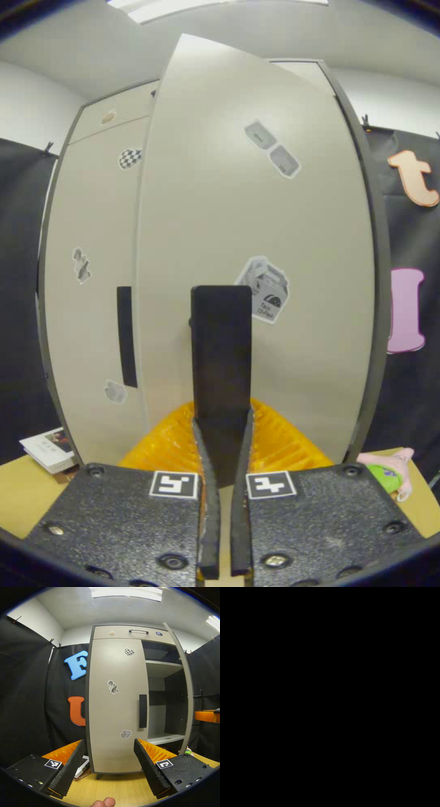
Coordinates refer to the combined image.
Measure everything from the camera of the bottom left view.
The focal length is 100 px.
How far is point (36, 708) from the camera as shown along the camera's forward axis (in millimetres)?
629

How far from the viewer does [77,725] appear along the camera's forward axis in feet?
2.524

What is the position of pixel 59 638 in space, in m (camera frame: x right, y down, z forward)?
(-0.936, -1.215, 1.313)

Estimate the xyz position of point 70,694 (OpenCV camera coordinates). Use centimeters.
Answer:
(-34.1, -3.0, 80.8)

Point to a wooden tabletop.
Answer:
[116,788]

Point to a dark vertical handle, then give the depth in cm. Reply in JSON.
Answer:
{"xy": [143, 710], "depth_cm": 33.3}

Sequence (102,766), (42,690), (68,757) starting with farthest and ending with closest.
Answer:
(42,690) > (102,766) > (68,757)

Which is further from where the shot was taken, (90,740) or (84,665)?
(84,665)

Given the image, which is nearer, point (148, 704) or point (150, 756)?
point (150, 756)

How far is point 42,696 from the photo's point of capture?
28.05 inches

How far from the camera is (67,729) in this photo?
0.754m

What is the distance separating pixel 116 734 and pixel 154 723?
0.395m

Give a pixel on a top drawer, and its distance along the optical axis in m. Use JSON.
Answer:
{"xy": [131, 632], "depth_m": 0.406}

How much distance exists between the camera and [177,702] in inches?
19.13

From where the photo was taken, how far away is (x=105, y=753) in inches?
14.04

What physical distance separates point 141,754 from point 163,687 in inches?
25.62

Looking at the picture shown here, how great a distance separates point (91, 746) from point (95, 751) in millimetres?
31

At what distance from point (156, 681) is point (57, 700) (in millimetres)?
822

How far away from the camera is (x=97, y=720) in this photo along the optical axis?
1.201ft

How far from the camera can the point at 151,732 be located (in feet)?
2.031
